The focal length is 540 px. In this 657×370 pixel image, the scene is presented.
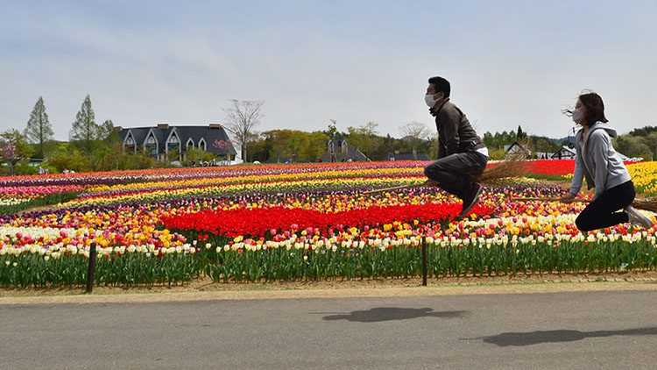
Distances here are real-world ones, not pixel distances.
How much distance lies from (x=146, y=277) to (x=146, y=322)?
2588 millimetres

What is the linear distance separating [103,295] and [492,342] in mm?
5659

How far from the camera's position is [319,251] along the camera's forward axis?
30.3 ft

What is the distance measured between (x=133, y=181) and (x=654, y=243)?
88.5 feet

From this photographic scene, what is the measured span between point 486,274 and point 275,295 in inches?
150

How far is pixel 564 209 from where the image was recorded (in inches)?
558

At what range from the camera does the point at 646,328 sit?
227 inches

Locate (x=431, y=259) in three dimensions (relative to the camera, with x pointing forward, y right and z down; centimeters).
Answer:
(908, 172, 123)

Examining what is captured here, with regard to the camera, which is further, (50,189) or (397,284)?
(50,189)

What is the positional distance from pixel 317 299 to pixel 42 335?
3.35 metres

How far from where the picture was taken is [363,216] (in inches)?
467

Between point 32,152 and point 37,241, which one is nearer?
point 37,241

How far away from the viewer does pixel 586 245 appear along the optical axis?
935 cm

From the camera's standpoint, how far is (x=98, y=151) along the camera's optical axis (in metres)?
54.6

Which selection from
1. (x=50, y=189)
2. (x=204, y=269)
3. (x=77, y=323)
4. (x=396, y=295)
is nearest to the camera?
(x=77, y=323)

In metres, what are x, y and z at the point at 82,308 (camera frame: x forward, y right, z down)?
(7.10, -3.20, 1.61)

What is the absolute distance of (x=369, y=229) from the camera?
38.8 feet

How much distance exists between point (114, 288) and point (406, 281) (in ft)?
15.7

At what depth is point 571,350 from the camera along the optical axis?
507 centimetres

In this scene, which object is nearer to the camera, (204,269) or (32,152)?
(204,269)

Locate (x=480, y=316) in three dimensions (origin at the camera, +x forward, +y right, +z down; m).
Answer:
(6.40, 1.79, 1.54)

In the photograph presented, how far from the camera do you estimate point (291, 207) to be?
1652cm

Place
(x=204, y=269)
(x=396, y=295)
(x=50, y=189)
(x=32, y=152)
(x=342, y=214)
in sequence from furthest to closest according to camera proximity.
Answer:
(x=32, y=152) > (x=50, y=189) > (x=342, y=214) > (x=204, y=269) > (x=396, y=295)
